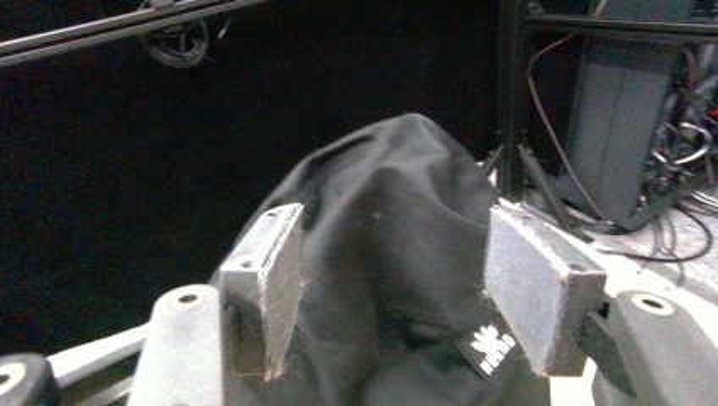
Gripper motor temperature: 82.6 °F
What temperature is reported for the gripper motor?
82.6 °F

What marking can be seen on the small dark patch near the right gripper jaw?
A white logo-like design

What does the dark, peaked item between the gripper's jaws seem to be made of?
It seems to be made of soft fabric.

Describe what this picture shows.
Two gripper jaws are positioned on either side of a bunched-up black cloth item on a pale surface, with a dark backdrop and some equipment and cables behind it.

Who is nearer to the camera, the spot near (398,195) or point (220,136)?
The spot near (398,195), it seems.

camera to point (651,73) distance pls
Approximately 1018 mm.

